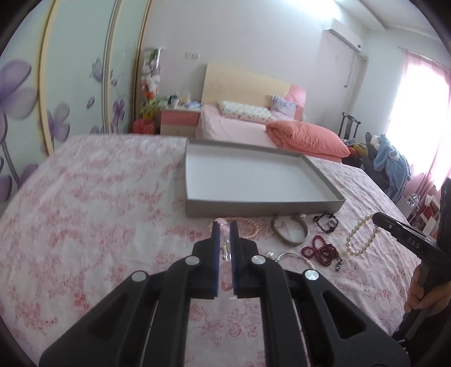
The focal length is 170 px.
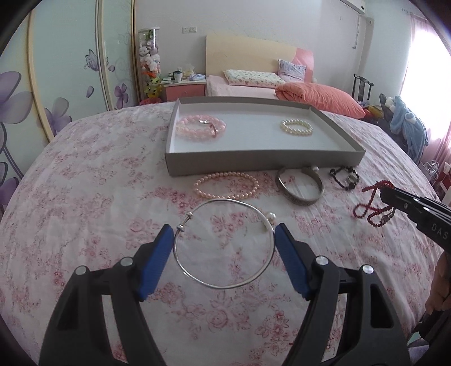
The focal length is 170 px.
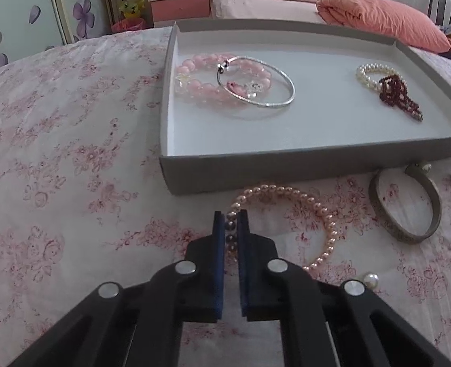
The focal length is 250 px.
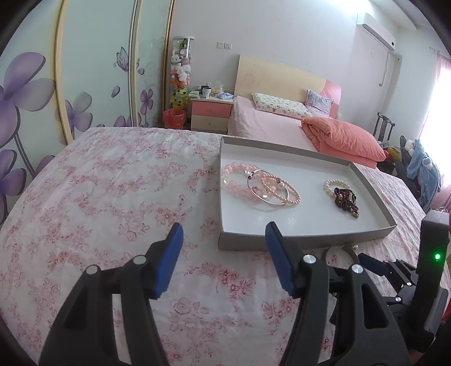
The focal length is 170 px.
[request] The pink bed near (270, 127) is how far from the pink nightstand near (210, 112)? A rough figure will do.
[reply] ~78 centimetres
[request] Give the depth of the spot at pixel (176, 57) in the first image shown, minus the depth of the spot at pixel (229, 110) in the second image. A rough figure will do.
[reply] 130 centimetres
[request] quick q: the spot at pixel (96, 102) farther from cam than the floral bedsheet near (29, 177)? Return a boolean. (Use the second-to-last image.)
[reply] true
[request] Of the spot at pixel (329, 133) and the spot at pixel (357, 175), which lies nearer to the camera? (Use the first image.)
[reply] the spot at pixel (357, 175)
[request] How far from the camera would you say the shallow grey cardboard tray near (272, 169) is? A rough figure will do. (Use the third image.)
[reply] ~14 centimetres
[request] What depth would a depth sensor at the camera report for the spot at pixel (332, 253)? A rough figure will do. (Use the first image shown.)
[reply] ~23 centimetres
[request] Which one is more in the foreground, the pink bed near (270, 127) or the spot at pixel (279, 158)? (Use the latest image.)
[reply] the spot at pixel (279, 158)
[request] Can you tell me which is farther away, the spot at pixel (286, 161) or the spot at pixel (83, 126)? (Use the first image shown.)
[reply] the spot at pixel (83, 126)
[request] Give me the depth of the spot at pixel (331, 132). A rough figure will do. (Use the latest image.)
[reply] ~102 centimetres
